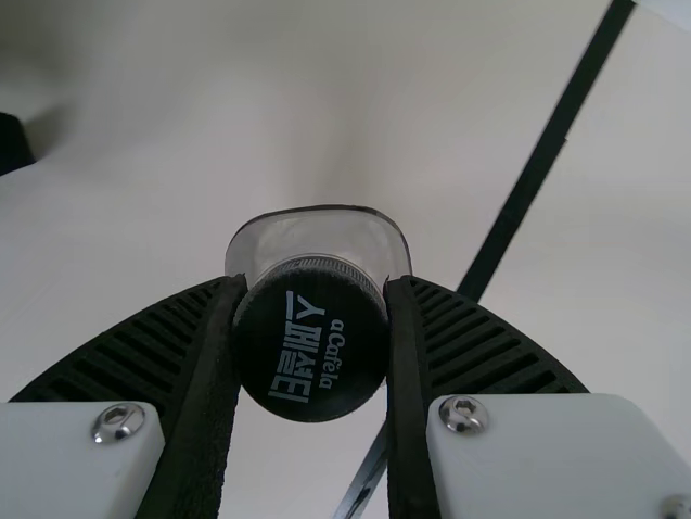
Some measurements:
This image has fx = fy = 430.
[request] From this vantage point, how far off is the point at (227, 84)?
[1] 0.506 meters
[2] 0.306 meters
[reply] [2] 0.306 meters
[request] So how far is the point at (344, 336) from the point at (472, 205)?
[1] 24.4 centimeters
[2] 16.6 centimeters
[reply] [1] 24.4 centimeters
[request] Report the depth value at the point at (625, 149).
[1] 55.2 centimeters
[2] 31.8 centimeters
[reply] [2] 31.8 centimeters
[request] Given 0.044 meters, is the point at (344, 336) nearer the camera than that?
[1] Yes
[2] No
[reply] [2] No
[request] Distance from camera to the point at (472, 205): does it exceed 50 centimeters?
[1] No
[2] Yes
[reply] [1] No
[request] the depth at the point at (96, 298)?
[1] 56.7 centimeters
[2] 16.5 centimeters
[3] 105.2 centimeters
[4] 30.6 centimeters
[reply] [4] 30.6 centimeters
